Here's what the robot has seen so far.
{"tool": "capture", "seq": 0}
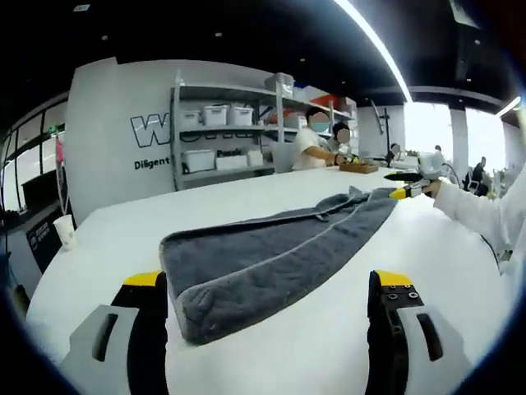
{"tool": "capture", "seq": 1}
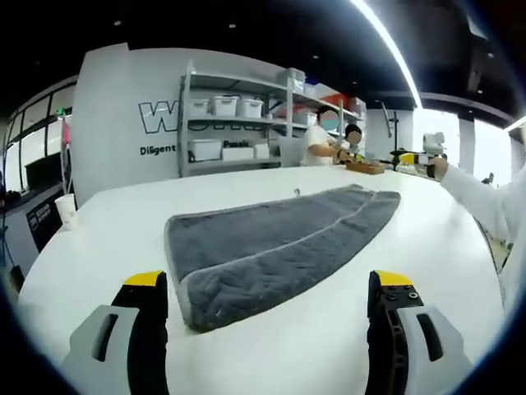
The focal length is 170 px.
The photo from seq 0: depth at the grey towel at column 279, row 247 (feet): 0.9
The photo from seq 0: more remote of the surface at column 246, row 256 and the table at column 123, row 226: table at column 123, row 226
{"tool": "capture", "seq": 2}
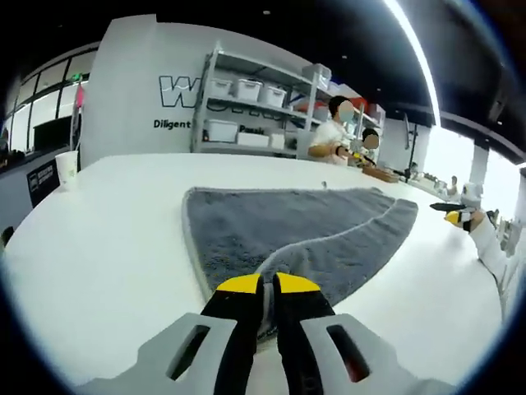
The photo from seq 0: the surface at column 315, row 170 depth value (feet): 4.3
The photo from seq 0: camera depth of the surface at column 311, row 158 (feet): 5.3
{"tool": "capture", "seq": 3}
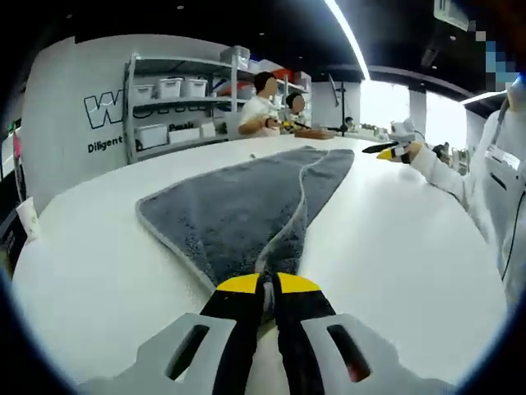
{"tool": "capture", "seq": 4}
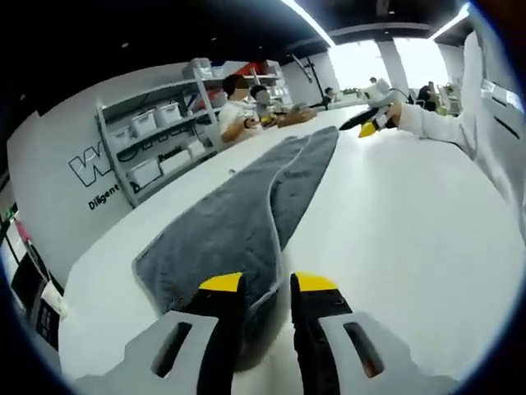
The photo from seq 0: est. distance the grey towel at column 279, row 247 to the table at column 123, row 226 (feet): 1.5
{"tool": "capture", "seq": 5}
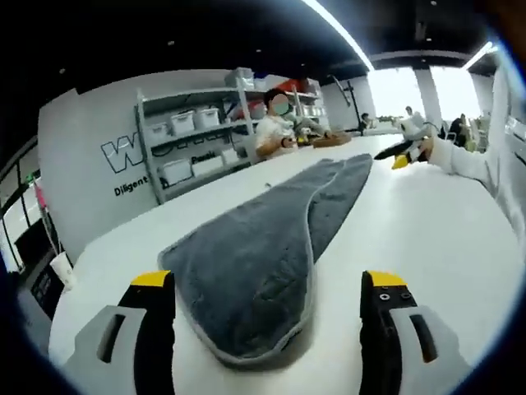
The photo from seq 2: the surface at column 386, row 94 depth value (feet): 10.6
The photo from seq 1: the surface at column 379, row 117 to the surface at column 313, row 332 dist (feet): 22.7
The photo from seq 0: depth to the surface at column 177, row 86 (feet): 4.9
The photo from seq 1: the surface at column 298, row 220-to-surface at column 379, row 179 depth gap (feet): 2.0
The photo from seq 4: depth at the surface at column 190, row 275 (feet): 0.6
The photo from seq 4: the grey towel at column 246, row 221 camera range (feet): 0.8
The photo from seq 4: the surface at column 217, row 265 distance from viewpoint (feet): 0.6
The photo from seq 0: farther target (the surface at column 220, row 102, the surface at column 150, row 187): surface at column 220, row 102
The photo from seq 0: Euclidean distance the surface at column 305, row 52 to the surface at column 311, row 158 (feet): 7.5
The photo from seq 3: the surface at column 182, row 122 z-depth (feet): 7.7
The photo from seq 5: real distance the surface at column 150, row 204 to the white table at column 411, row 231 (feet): 8.7
